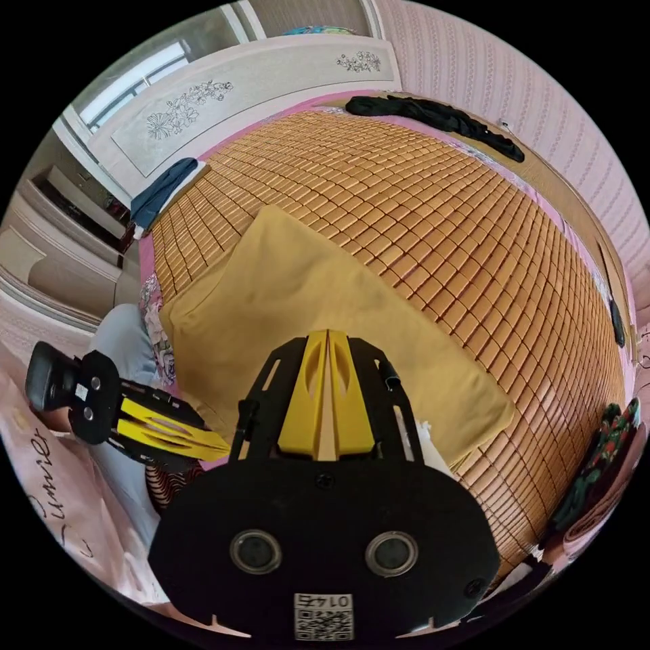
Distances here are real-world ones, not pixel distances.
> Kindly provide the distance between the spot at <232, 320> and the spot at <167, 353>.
around 13.8 cm
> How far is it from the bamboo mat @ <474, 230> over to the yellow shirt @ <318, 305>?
around 27.1 cm
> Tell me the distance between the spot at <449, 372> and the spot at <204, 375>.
around 29.4 cm
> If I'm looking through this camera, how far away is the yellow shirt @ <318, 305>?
around 21.7 cm
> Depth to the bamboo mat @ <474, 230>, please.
around 21.6 cm
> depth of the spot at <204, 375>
around 21.6 cm
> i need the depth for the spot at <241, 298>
around 23.6 cm
